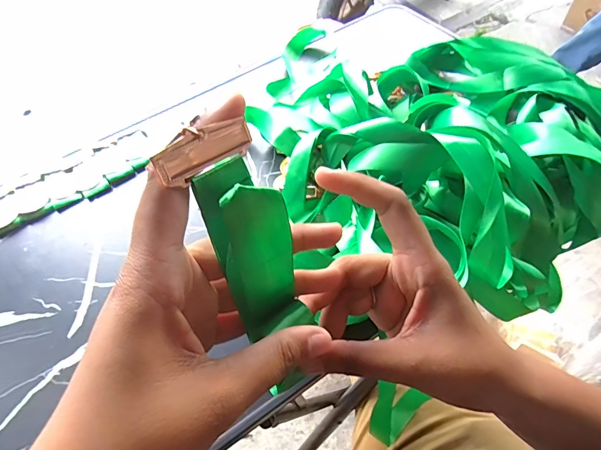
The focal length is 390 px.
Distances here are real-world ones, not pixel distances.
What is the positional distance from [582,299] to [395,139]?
94.5 cm

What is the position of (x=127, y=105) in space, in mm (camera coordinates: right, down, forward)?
(-952, -660, 2116)

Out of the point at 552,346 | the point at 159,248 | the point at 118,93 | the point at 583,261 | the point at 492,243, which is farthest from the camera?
the point at 118,93

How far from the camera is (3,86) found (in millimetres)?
1721

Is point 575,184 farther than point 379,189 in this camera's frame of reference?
Yes

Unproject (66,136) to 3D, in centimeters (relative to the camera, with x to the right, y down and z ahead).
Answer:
(-115.4, -43.9, 190.0)

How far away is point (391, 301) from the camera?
8.98 inches

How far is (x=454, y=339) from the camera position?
199 millimetres

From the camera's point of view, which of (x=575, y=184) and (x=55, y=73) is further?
(x=55, y=73)

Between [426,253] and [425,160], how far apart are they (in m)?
0.157

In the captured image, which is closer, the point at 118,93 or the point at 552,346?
the point at 552,346

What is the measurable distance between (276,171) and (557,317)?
2.602ft

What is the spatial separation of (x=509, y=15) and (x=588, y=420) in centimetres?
226.2

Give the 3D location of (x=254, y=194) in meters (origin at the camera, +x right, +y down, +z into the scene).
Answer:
(-0.018, -0.012, 0.149)

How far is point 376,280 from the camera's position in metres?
0.225

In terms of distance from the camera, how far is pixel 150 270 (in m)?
0.136

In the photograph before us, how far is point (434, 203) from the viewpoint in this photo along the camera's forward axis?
374mm

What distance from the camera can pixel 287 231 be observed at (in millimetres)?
158

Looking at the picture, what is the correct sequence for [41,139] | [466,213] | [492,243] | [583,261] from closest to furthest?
[492,243] < [466,213] < [583,261] < [41,139]

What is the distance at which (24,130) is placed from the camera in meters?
1.774

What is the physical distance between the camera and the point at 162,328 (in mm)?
137

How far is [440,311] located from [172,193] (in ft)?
0.484

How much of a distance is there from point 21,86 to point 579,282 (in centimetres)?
228.9
